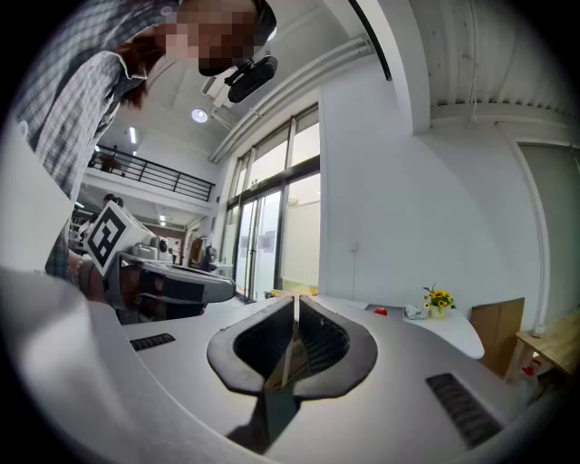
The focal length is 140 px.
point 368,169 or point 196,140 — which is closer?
point 368,169

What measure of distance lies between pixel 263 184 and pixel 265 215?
2.427 ft

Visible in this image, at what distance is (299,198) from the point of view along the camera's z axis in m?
2.363

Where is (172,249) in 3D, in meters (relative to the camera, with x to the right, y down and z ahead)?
(-4.853, 0.820, 4.345)

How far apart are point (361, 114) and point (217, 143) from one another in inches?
221.99

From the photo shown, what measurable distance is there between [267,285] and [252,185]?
2.420 m

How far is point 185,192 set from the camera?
13.393 ft

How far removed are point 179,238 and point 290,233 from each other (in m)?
5.170

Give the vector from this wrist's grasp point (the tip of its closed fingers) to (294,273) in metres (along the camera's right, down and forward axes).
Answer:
(-0.002, 0.644, 1.988)

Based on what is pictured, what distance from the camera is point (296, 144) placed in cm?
275.0

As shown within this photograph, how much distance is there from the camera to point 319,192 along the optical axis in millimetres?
2088

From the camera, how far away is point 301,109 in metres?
2.792

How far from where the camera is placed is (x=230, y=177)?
4473 millimetres

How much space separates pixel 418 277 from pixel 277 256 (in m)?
1.946

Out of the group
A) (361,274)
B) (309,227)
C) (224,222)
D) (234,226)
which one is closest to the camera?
(361,274)

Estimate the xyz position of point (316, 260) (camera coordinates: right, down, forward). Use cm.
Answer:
(30.9, 44.1, 187.2)

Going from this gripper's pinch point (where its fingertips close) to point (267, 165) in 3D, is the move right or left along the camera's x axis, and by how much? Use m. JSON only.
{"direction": "left", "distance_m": 0.683}

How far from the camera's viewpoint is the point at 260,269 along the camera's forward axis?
8.464 feet

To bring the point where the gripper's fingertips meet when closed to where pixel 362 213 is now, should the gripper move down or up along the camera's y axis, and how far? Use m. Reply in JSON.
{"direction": "up", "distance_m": 0.208}

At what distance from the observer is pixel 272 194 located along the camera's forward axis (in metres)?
2.891

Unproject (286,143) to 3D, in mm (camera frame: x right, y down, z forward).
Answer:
(-181, -1974, 2853)

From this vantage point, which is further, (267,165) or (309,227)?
(267,165)

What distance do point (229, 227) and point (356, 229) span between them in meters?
3.713

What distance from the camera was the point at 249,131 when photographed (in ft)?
12.505

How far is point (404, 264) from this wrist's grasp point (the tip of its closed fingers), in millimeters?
1260

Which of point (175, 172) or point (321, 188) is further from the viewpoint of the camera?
point (175, 172)

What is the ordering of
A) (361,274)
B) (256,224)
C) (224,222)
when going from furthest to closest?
(224,222) > (256,224) > (361,274)
